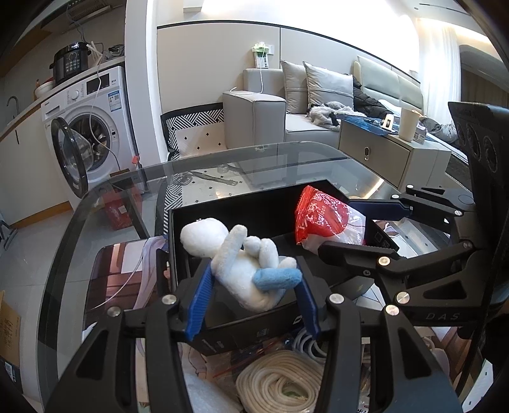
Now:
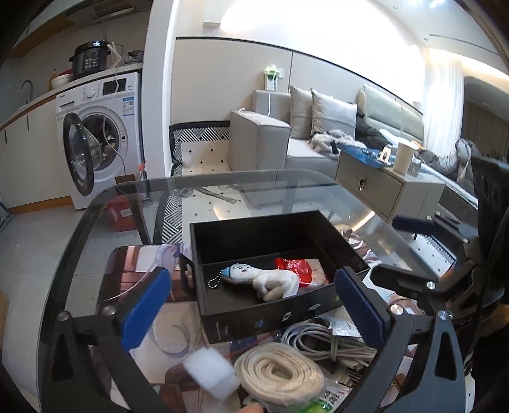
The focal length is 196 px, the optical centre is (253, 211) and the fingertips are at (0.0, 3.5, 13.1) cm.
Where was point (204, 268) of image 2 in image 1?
[190, 263]
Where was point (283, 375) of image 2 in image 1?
[297, 392]
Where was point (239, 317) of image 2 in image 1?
[230, 332]
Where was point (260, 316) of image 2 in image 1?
[260, 325]
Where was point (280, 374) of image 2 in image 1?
[293, 390]
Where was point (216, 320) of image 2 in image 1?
[202, 338]
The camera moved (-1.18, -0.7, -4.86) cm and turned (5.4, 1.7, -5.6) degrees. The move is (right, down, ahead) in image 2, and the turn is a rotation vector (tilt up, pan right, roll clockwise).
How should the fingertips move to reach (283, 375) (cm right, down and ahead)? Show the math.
In image 1: (297, 392)
Lens distortion: too large to triangulate
Estimated depth ≈ 12.2 cm
Right of the camera ≈ 2.6 cm
Down from the camera ≈ 14.1 cm
From the fingertips = (right, down, depth) − fingertips = (2.6, 14.1, 12.2) − (0.0, 3.5, 13.1) = (2.6, 10.6, -0.9) cm
Would the fingertips close on that exact spot? no
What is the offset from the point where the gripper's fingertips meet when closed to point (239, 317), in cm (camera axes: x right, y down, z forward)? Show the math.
In image 1: (230, 332)
Lens distortion: noticeable, but triangulation still works here
Without the rotation = (230, 332) rotated by (-5.4, -1.7, 5.6) degrees = (209, 356)
Parallax in y = 356 − 317 = 39 px
Pixels from centre = 356 − 211 = 145 px
Depth = (focal length × move down − pixels from centre × move ahead) ÷ parallax = (196 × (-0.7) − 145 × (-4.86)) ÷ 39 = (-137.2 − (-704.7)) ÷ 39 = 567.5 ÷ 39 = 14.6 cm
Right of the camera ≈ -1.2 cm
Down from the camera ≈ 8.9 cm
From the fingertips = (right, down, depth) − fingertips = (-1.2, 8.9, 14.6) − (0.0, 3.5, 13.1) = (-1.2, 5.4, 1.5) cm
Would the fingertips close on that exact spot? no
